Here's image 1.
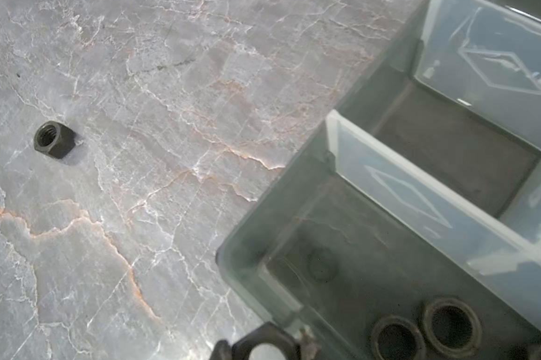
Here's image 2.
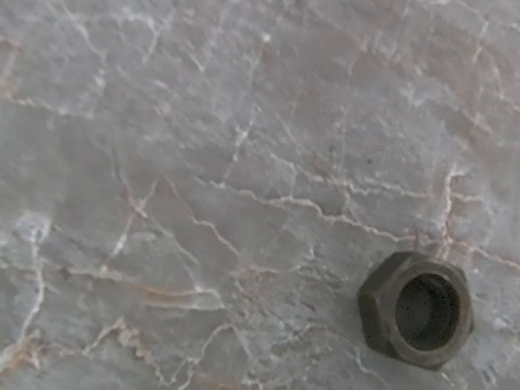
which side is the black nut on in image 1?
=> Left
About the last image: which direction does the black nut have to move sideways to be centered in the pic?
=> Left
